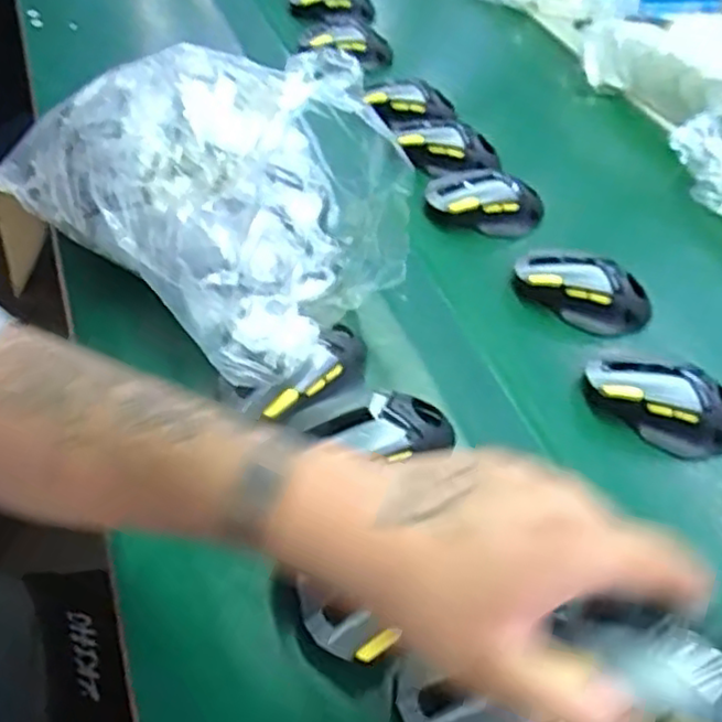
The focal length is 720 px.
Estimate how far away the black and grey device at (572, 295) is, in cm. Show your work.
Edge pixels: (520, 258), (648, 322)
Physical span ≈ 12.4 cm
Span in the image = √((648 − 520)² + (322 − 258)²) = 143 px
Distance from the camera = focal length × physical span ÷ span in the image = 720 × 12.4 ÷ 143 = 62.4 cm
